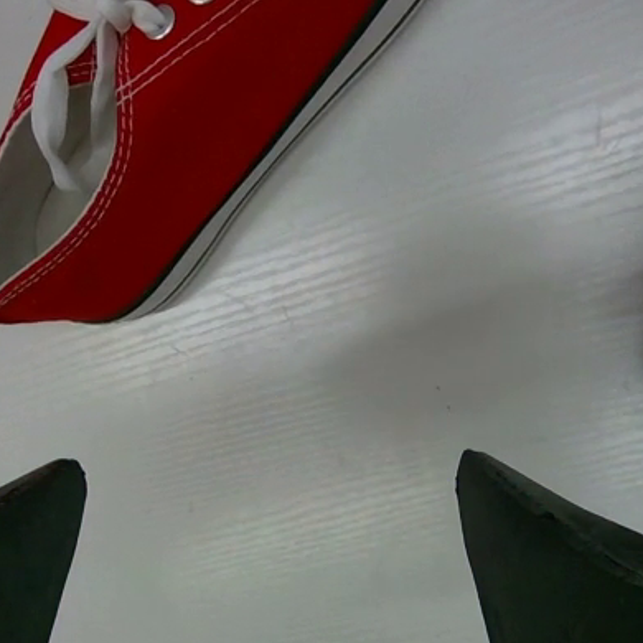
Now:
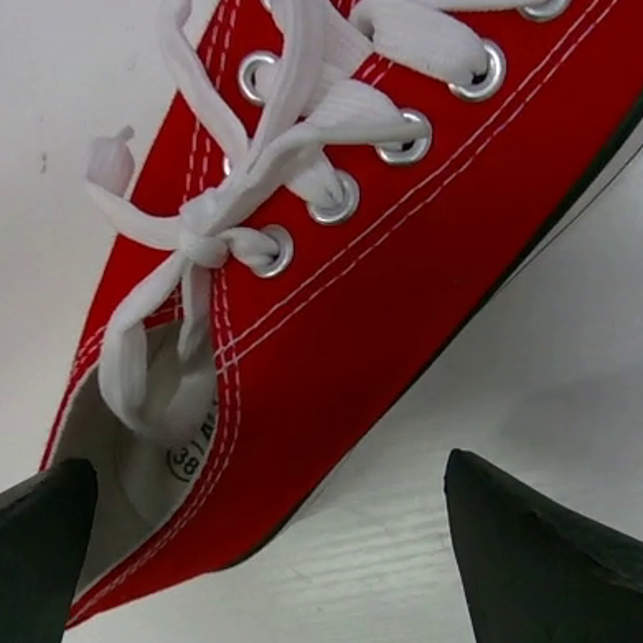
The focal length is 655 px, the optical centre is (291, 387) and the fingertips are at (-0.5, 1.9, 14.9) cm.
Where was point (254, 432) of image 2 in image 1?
[143, 166]
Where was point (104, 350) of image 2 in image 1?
[37, 91]
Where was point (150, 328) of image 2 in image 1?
[72, 85]
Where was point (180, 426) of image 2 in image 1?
[91, 180]
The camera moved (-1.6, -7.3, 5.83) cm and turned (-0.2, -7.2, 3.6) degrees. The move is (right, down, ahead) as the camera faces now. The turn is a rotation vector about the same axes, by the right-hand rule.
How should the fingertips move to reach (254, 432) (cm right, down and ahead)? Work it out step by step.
Same point in image 1: (143, 166)
Lens distortion: small
Corrected for the turn = (143, 166) rotated by (0.2, 7.2, -3.6) degrees = (214, 175)
Shift in y = 175 - 432 = -257 px
Pixels from centre = 175 - 387 = -212 px
Depth = (focal length * move down - pixels from centre * move ahead) / shift = (655 * (-7.3) - (-212) * 5.83) / (-257) = (-4781.5 - (-1235.96)) / (-257) = -3545.54 / (-257) = 13.8 cm
Right of the camera = (x - centre x) * depth / focal length = (254 - 291) * 13.8 / 655 = -0.8 cm
Down from the camera = (y - centre y) * depth / focal length = (432 - 387) * 13.8 / 655 = 0.9 cm
Offset = (right, down, depth) - fingertips = (-0.8, 0.9, 13.8) - (-0.5, 1.9, 14.9) = (-0.3, -1.0, -1.1) cm
Would the fingertips close on that exact spot? maybe
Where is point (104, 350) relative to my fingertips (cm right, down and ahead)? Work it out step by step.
Same point in image 1: (37, 91)
Lens distortion: small
Corrected for the turn = (37, 91) rotated by (0.2, 7.2, -3.6) degrees = (110, 114)
Shift in y = 114 - 350 = -236 px
Pixels from centre = 114 - 387 = -273 px
Depth = (focal length * move down - pixels from centre * move ahead) / shift = (655 * (-7.3) - (-273) * 5.83) / (-236) = (-4781.5 - (-1591.59)) / (-236) = -3189.91 / (-236) = 13.5 cm
Right of the camera = (x - centre x) * depth / focal length = (104 - 291) * 13.5 / 655 = -3.9 cm
Down from the camera = (y - centre y) * depth / focal length = (350 - 387) * 13.5 / 655 = -0.8 cm
Offset = (right, down, depth) - fingertips = (-3.9, -0.8, 13.5) - (-0.5, 1.9, 14.9) = (-3.4, -2.7, -1.4) cm
Would the fingertips close on that exact spot? no
